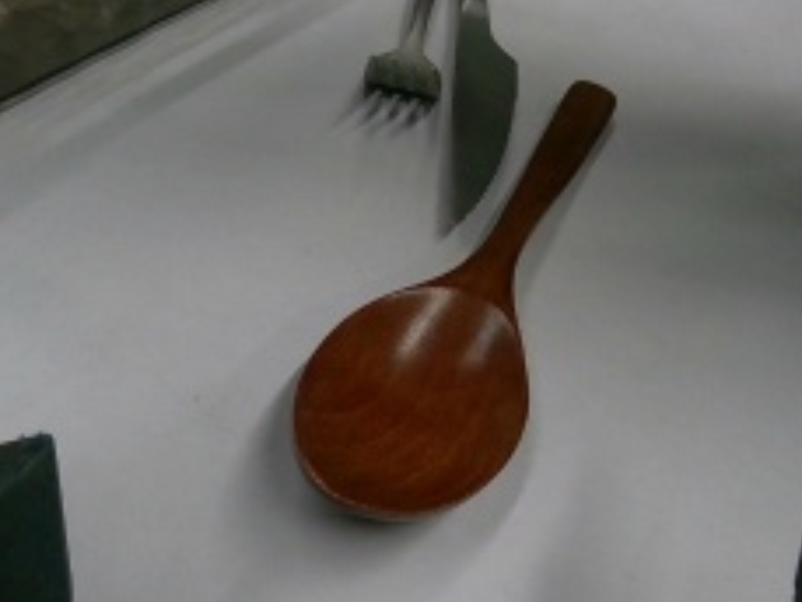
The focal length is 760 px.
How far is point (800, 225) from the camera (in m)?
0.222
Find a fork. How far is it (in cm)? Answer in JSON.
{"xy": [404, 75], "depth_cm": 23.3}
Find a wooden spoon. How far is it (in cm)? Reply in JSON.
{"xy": [411, 386], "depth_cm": 14.0}
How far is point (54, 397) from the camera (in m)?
0.146
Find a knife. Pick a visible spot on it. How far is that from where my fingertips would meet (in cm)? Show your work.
Where the fingertips would meet: at (429, 463), depth ≈ 11.4 cm
Knife: at (485, 71), depth ≈ 24.1 cm
Ahead = object depth - fingertip depth = 24.1 - 11.4 = 12.7 cm
Right of the fingertips ≈ 2.9 cm
Down from the fingertips ≈ -11.6 cm
Straight-line distance = √(ahead² + right² + down²) = √(12.7² + 2.9² + (-11.6)²) = 17.4 cm
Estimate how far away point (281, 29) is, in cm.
24.6
